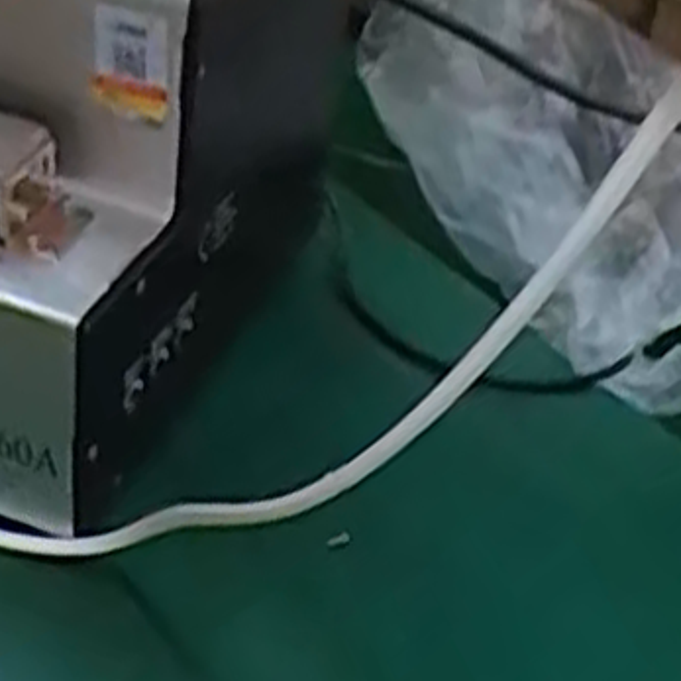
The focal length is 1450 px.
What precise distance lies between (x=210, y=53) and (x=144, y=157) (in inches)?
1.21

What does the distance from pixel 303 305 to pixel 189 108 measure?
148mm

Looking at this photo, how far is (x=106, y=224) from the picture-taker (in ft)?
1.215

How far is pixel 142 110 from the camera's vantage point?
14.55 inches

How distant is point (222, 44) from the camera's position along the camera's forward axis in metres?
0.375

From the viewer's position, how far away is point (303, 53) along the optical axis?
0.429 m

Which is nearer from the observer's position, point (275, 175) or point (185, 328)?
point (185, 328)

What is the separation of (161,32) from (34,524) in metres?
0.132

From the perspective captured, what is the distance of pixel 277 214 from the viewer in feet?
1.529

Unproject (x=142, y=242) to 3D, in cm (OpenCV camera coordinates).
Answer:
(-5.0, -2.5, 36.9)

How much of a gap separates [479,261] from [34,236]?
0.203 metres

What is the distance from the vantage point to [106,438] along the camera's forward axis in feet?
1.231

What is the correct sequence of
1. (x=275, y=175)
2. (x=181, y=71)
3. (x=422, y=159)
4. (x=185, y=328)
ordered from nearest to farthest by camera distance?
(x=181, y=71) < (x=185, y=328) < (x=275, y=175) < (x=422, y=159)

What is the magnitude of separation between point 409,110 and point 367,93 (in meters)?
0.030

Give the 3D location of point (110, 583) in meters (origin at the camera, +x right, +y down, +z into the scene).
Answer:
(-0.060, 0.064, 0.377)

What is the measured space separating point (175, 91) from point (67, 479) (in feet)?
0.341

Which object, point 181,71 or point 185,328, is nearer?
point 181,71

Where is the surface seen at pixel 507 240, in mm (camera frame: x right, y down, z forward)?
(57, -34, 517)

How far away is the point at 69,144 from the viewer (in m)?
0.382

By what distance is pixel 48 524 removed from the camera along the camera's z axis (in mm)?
383

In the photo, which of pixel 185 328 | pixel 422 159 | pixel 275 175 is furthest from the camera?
pixel 422 159

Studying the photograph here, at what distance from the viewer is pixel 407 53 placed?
1.758 feet
